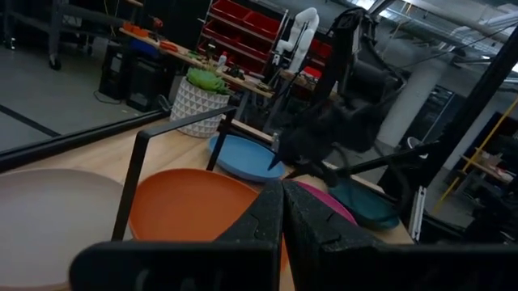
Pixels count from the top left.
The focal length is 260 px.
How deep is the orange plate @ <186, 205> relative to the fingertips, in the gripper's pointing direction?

0.200 meters forward.

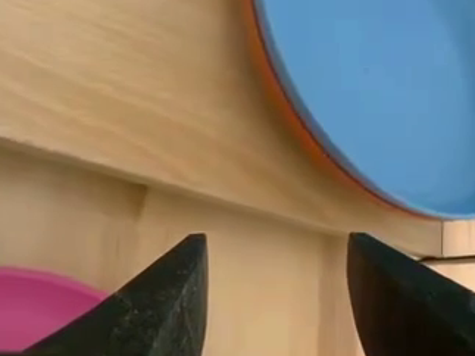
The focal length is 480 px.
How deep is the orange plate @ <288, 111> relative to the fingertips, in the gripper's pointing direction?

0.107 meters forward.

